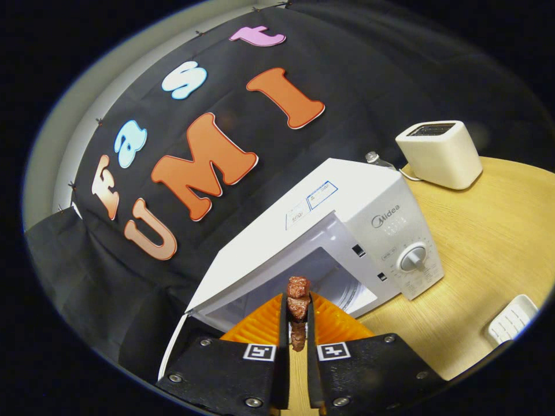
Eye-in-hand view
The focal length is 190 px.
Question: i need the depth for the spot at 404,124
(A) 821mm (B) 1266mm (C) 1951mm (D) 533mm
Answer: D

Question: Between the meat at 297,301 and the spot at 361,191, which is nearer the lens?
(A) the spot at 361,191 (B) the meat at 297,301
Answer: B

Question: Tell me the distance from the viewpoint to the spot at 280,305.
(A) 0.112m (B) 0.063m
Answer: A

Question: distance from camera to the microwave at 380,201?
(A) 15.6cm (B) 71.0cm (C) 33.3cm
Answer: A

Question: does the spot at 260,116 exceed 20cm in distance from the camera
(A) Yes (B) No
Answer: A

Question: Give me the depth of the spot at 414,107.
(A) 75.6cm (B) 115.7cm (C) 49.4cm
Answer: C

